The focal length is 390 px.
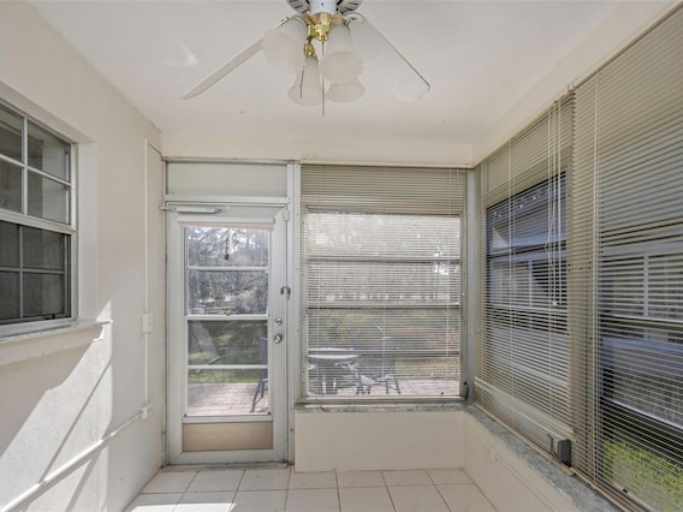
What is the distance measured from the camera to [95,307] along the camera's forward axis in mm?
2133

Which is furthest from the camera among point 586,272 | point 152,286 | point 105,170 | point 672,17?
point 152,286

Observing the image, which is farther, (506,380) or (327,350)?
(327,350)

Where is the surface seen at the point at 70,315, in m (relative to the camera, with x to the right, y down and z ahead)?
(-1.39, 0.31, 2.06)

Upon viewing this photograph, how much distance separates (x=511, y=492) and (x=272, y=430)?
1.77m

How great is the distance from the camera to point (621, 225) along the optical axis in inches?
60.5

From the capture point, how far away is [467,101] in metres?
2.44

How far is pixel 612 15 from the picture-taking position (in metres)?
1.59

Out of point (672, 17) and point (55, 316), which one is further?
point (55, 316)

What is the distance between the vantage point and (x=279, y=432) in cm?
309

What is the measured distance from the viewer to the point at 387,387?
10.1 feet

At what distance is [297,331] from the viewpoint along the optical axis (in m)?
3.10

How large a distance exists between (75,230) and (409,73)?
1.86 metres

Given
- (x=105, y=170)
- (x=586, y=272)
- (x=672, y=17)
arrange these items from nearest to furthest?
(x=672, y=17), (x=586, y=272), (x=105, y=170)

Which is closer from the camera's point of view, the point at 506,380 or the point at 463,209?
the point at 506,380

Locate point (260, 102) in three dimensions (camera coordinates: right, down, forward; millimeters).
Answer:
(-509, -968, 2488)

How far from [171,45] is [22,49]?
1.88 feet

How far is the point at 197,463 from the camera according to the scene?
10.0 feet

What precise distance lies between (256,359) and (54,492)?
1.47 m

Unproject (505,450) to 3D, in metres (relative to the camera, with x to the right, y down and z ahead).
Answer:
(0.97, 1.15, 2.27)

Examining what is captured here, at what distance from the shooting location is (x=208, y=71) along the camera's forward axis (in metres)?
2.14

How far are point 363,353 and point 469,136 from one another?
6.25ft

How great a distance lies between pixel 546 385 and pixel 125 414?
97.3 inches
